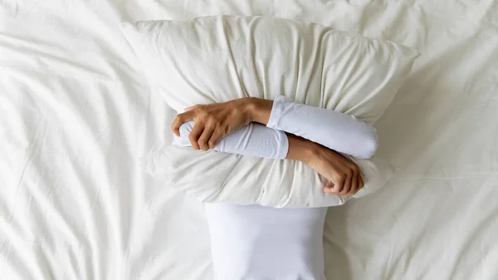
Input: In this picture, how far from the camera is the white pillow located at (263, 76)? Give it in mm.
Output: About 1185 mm.
